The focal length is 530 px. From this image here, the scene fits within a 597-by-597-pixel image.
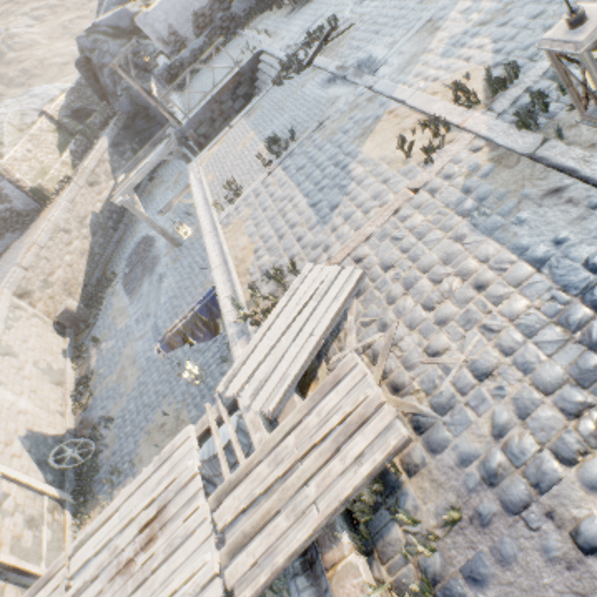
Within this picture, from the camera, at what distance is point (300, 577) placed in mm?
4655

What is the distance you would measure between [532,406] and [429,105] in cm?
505

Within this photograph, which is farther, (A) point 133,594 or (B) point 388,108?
(B) point 388,108

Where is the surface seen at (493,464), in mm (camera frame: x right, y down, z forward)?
(1451, 1212, 4083)

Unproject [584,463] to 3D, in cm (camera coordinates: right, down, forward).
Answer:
(192, 108, 365)

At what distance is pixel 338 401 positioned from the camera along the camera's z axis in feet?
17.0

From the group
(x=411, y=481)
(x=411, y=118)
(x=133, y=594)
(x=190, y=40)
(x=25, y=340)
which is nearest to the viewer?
(x=411, y=481)

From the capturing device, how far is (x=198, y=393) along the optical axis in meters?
13.9

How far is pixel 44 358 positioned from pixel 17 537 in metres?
8.55

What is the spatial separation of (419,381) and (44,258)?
74.6ft

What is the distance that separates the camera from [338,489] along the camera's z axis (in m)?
4.62

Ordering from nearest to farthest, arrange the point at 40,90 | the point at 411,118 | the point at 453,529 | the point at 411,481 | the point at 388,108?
the point at 453,529 → the point at 411,481 → the point at 411,118 → the point at 388,108 → the point at 40,90

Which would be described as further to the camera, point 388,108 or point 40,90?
point 40,90

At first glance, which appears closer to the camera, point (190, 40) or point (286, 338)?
point (286, 338)

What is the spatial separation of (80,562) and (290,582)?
10.1 feet

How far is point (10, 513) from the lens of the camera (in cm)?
1297

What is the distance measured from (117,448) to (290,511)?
38.0 feet

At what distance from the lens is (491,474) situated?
13.3 feet

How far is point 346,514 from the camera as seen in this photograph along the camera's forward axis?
4.70 meters

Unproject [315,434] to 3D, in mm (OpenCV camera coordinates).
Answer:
(161, 1228, 5093)

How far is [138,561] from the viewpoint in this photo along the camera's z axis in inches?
228

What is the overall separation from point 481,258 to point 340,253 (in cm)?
218

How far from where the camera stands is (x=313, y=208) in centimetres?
827
